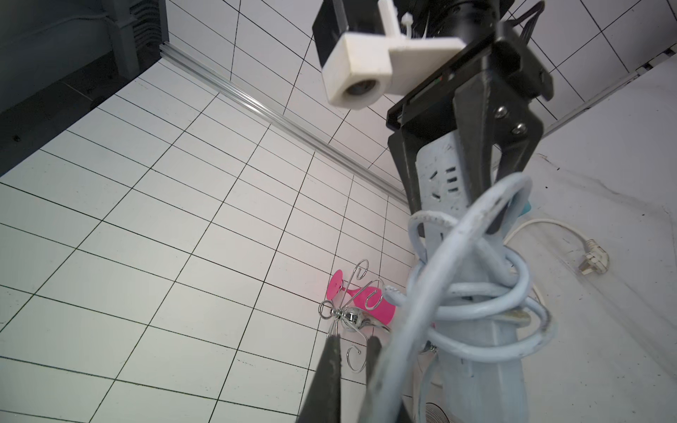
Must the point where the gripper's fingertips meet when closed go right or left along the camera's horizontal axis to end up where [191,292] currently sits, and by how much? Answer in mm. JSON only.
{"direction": "left", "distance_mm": 310}

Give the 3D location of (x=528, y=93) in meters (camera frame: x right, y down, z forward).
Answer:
(0.110, -0.069, 0.147)

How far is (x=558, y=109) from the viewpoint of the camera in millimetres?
590

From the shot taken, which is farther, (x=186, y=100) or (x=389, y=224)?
(x=389, y=224)

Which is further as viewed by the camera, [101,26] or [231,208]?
[101,26]

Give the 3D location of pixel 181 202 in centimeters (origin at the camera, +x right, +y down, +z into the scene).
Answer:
(-36.4, -2.1, 51.2)

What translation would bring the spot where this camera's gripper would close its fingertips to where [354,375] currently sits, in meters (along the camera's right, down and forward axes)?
(0.010, 0.311, 0.469)

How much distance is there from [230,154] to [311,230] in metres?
0.276

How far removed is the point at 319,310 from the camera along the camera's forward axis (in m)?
0.576

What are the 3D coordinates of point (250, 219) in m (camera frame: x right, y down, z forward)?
(-0.240, 0.015, 0.574)

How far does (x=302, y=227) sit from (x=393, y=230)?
0.328 metres

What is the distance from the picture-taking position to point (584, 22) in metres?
0.461

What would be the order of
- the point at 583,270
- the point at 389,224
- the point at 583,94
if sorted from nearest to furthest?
the point at 583,270
the point at 583,94
the point at 389,224

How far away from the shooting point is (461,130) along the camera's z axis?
0.141 m

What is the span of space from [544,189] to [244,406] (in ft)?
2.429

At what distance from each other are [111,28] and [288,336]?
2255 millimetres

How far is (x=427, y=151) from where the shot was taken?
168mm

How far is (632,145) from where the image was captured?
0.426 meters

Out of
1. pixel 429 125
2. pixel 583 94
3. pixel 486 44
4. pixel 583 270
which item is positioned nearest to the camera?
pixel 486 44

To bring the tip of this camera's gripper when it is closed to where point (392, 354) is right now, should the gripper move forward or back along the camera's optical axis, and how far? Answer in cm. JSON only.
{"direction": "back", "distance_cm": 3.1}

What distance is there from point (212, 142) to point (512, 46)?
64.1 cm

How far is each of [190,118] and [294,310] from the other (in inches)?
20.04

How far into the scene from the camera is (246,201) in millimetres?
584

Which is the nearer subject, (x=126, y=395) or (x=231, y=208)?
(x=126, y=395)

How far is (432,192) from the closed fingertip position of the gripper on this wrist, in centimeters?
10.6

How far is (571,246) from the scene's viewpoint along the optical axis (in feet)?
1.444

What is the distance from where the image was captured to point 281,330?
520 mm
